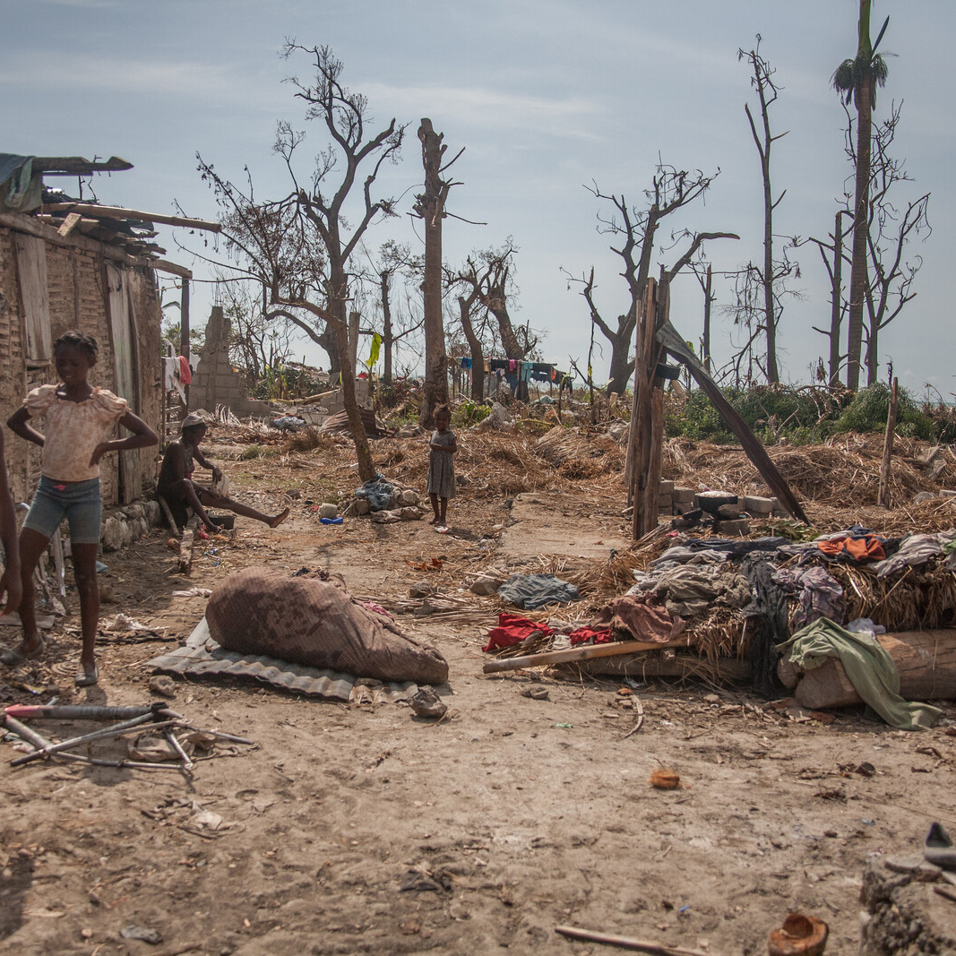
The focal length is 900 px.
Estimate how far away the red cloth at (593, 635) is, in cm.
568.0
